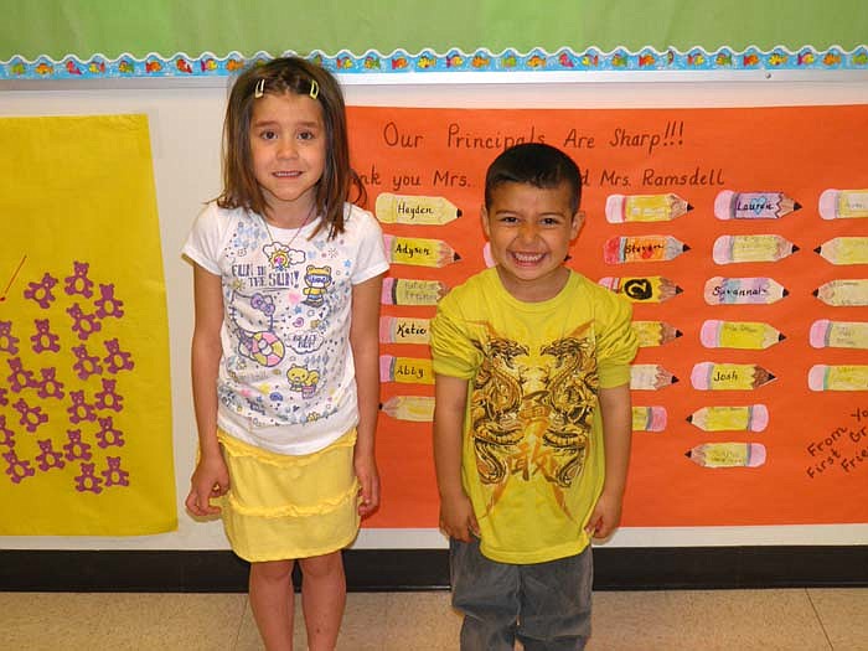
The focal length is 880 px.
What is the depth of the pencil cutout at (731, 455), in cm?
209.0
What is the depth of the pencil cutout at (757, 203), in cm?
189.7
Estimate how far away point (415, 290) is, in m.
1.968
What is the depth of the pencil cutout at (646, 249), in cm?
192.9
